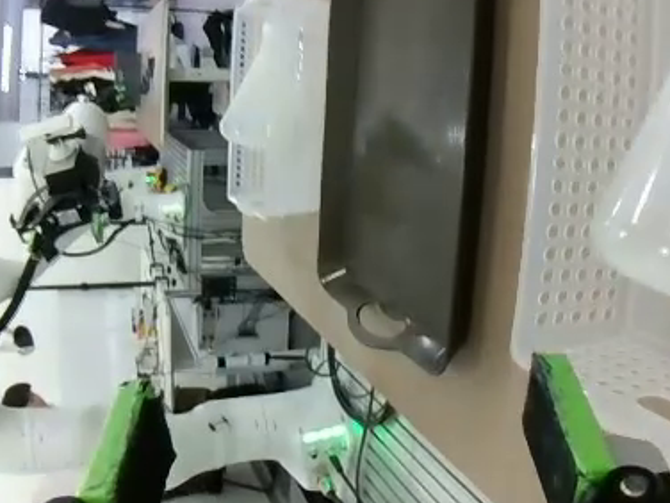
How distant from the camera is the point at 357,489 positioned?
1058mm

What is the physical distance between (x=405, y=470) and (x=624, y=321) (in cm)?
64.0

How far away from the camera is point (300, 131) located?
76.8cm

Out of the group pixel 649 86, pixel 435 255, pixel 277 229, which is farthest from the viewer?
pixel 277 229

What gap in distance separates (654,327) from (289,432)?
79.2 cm

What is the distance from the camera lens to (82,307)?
2677 millimetres

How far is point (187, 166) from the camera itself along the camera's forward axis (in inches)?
97.89

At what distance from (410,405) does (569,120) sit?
1.213 feet

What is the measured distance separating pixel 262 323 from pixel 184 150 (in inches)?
46.84

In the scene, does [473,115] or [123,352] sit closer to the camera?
[473,115]

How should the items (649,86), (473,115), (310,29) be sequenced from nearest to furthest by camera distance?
(649,86) → (473,115) → (310,29)

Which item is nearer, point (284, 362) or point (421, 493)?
point (421, 493)

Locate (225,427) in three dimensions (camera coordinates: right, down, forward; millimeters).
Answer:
(-180, 289, 1030)

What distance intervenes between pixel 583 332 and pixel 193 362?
99.43 inches

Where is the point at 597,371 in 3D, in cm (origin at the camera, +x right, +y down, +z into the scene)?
(13.7, 6.3, 31.6)

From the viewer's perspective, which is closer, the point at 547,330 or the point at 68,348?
the point at 547,330

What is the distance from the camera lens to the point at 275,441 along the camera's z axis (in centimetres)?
104.1

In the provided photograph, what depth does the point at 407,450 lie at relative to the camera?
36.20 inches

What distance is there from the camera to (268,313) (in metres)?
3.43

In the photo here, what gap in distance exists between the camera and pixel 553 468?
115mm

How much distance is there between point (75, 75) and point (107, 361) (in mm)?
1945

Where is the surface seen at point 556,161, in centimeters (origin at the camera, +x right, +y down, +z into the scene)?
(11.2, -4.5, 31.3)

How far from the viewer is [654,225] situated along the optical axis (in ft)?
0.78
